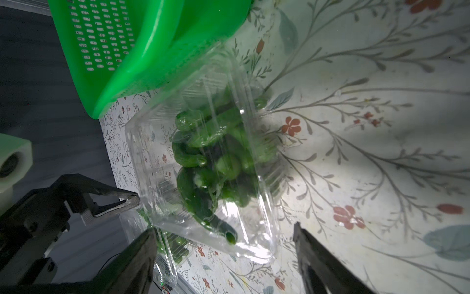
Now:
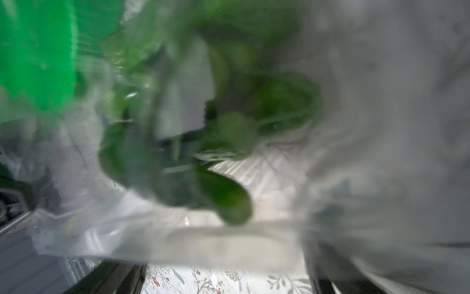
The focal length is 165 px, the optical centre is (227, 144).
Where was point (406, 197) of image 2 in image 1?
out of view
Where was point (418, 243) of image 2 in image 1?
out of view
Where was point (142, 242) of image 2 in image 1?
moved
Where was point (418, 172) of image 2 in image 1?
out of view
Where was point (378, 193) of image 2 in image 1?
out of view
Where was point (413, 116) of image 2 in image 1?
out of view
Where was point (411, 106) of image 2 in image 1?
out of view
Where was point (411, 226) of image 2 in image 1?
out of view
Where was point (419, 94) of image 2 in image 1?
out of view
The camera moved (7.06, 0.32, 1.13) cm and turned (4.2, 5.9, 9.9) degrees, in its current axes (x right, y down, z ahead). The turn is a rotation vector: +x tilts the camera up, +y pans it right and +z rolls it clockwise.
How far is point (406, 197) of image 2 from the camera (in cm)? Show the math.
Match in image 1: out of view, so can't triangulate
Depth: about 7.0 cm
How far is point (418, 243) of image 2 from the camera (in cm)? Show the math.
Match in image 1: out of view, so can't triangulate
Depth: about 7.1 cm
